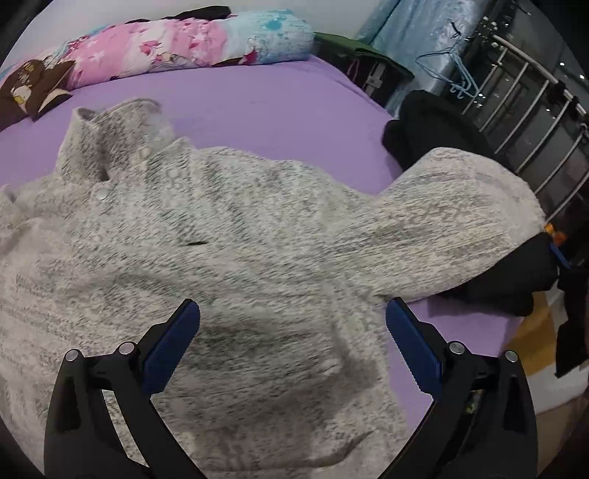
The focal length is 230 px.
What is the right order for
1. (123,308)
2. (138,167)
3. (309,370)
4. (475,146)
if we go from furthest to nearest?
(475,146) → (138,167) → (309,370) → (123,308)

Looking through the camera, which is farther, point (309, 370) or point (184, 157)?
point (184, 157)

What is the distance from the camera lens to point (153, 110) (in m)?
0.23

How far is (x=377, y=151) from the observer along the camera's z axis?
0.42 meters

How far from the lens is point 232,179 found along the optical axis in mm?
257

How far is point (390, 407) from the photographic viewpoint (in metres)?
0.17

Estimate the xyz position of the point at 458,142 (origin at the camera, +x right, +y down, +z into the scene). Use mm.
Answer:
(275, -162, 272)

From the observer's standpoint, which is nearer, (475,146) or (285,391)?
(285,391)

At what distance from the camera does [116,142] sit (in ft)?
0.60

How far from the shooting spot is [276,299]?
0.21m

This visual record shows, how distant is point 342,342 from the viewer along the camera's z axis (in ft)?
0.64

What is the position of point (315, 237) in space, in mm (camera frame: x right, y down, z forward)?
(26, -4, 245)

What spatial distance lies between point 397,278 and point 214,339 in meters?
0.18

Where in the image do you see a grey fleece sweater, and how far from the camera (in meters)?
(206, 240), 0.209 meters

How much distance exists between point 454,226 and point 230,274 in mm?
244

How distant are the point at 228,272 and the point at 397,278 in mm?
165

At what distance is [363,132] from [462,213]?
0.33 m

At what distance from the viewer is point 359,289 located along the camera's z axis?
214mm
